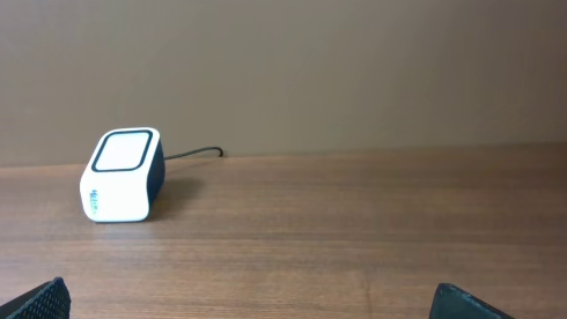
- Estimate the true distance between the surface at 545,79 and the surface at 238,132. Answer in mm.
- 466 mm
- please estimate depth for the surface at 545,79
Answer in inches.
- 23.0 in
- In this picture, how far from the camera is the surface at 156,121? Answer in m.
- 0.618 m
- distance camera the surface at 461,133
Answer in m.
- 0.623 m
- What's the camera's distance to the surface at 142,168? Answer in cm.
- 46.2 cm
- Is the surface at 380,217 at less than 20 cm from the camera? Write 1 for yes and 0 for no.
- 0
